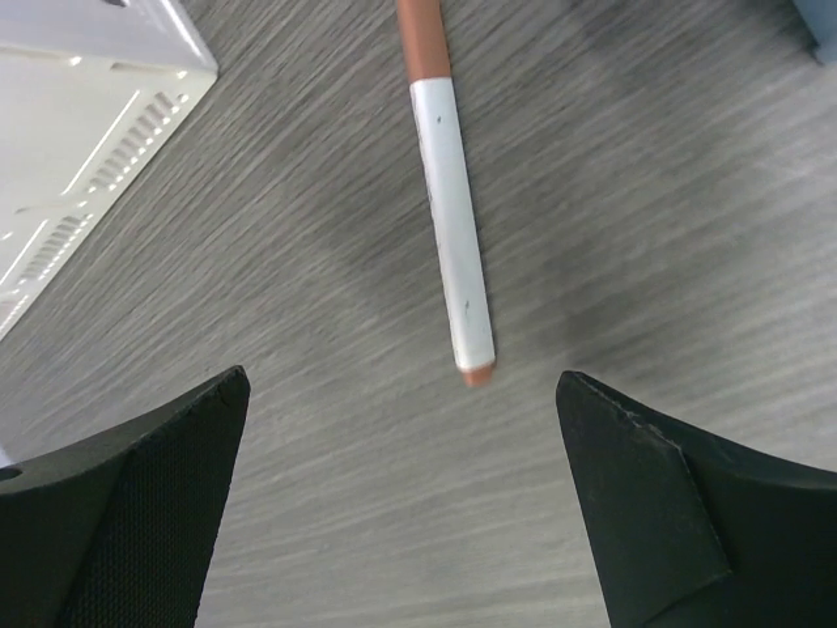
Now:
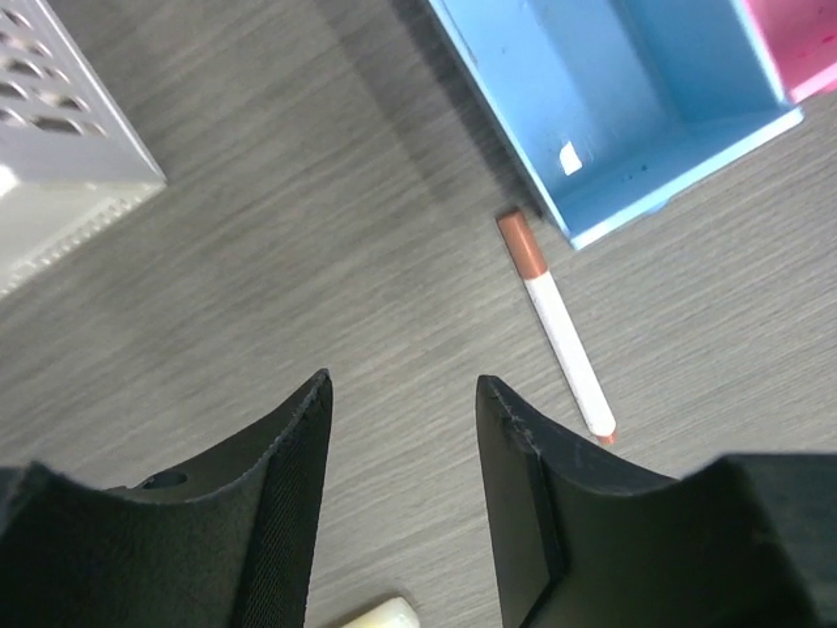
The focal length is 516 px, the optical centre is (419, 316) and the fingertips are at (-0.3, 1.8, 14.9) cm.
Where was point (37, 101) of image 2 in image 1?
out of view
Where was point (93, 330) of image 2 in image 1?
[167, 269]
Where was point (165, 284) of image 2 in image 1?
[228, 211]
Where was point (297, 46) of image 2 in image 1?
out of view
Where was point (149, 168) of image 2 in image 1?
[193, 51]
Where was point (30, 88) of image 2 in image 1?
out of view
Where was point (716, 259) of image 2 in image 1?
out of view
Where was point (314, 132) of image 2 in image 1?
out of view
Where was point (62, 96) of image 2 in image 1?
out of view
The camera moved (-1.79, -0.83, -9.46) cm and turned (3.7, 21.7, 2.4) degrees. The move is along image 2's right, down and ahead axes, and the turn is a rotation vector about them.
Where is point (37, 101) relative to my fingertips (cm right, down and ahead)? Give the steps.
In image 1: out of view, so can't triangulate
Depth: about 18.5 cm
Right of the camera: about -13.9 cm
Down from the camera: about -7.8 cm
From the fingertips = (right, down, depth) - fingertips = (-13.9, -7.8, 18.5) - (-0.3, 1.8, 14.9) = (-13.6, -9.6, 3.6) cm
Between the fingers? no
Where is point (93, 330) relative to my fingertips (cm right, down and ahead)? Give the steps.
In image 1: (167, 269)
Lens distortion: small
Without the rotation = (167, 269) rotated by (-3.7, -21.7, -2.4) degrees = (-149, 312)
Shift in x = -149 - 93 = -242 px
Pixels from centre = -149 - 419 = -568 px
Depth = (focal length * move right - pixels from centre * move ahead) / shift = (516 * (-1.79) - (-568) * (-9.46)) / (-242) = (-923.64 - 5373.28) / (-242) = -6296.92 / (-242) = 26.0 cm
Right of the camera: about -16.7 cm
Down from the camera: about 0.7 cm
From the fingertips = (right, down, depth) - fingertips = (-16.7, 0.7, 26.0) - (-0.3, 1.8, 14.9) = (-16.4, -1.1, 11.1) cm
Between the fingers? no
